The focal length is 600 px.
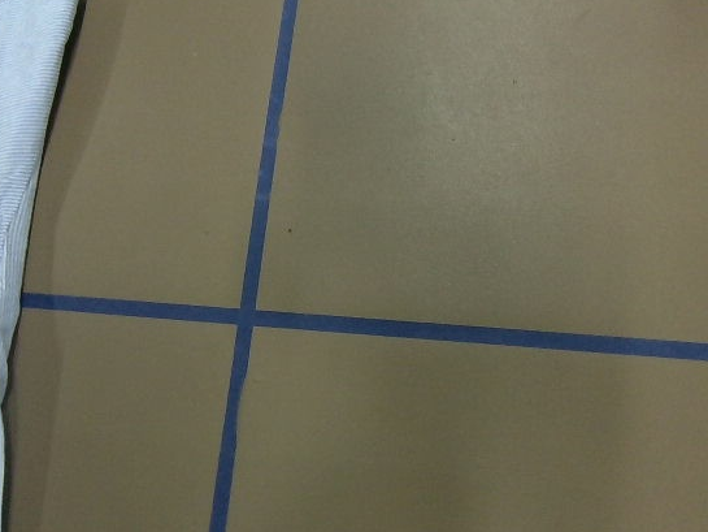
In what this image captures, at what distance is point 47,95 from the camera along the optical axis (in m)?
0.42

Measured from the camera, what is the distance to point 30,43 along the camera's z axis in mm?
427

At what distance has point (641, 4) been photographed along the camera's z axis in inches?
15.53

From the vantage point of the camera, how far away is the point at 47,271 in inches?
15.55

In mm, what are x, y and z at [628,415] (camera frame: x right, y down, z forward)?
(155, 84, 337)

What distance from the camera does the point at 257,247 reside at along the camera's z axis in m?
0.38

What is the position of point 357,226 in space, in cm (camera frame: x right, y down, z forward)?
(0.2, -2.5, 37.9)

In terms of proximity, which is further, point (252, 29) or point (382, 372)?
point (252, 29)

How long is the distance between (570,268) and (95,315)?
298 millimetres

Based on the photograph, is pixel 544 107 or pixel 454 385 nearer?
pixel 454 385

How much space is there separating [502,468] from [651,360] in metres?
0.11

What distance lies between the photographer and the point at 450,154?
0.38 metres

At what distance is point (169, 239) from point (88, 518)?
0.17 metres

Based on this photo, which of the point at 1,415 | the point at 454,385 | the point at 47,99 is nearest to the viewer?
the point at 454,385

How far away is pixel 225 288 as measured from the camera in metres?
0.38

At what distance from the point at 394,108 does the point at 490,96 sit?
0.205ft

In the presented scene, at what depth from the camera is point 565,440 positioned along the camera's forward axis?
13.30 inches

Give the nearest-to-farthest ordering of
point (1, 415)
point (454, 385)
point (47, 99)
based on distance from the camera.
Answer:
point (454, 385)
point (1, 415)
point (47, 99)

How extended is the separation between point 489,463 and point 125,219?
10.83 inches

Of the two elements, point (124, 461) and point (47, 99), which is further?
point (47, 99)

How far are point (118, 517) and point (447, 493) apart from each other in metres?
0.19

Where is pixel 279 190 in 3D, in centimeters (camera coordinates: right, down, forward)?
(-4.8, -4.9, 39.1)

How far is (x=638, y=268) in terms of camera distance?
0.35 metres
